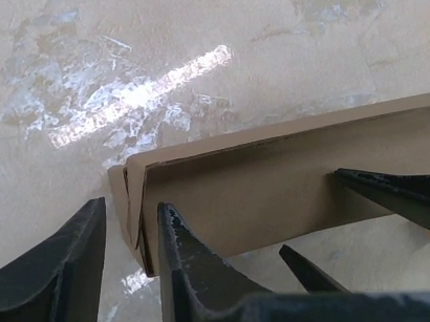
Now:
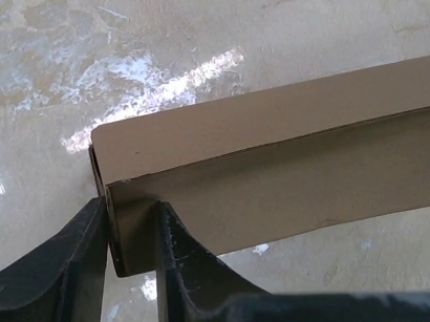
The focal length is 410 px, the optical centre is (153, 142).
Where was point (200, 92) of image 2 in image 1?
[195, 117]
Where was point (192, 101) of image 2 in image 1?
[187, 125]
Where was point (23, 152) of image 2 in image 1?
[34, 168]
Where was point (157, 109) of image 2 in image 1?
[156, 132]
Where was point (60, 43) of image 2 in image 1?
[69, 69]
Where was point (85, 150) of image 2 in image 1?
[90, 167]
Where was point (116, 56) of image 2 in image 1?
[120, 82]
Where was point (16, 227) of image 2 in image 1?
[27, 235]
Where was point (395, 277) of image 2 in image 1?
[360, 283]
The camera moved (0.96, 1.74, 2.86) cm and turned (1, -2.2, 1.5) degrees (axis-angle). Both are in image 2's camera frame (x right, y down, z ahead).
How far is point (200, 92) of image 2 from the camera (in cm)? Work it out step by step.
Match in image 1: (195, 117)
Lens distortion: small
With the camera's turn undone = (195, 117) rotated by (-1, 2.2, -1.5) degrees = (210, 123)
Shift in y = 123 - 92 = 31 px
Pixels from centre = 123 - 142 = -19 px
Depth = (focal length × move down - pixels from centre × move ahead) / shift = (410 × 1.74 - (-19) × 2.86) / 31 = (713.4 - (-54.34)) / 31 = 767.74 / 31 = 24.8 cm
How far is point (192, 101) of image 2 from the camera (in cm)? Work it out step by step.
Match in image 1: (187, 125)
Lens distortion: small
With the camera's turn undone = (187, 125) rotated by (-1, 2.2, -1.5) degrees = (203, 131)
Shift in y = 131 - 101 = 30 px
Pixels from centre = 131 - 142 = -11 px
Depth = (focal length × move down - pixels from centre × move ahead) / shift = (410 × 1.74 - (-11) × 2.86) / 30 = (713.4 - (-31.46)) / 30 = 744.86 / 30 = 24.8 cm
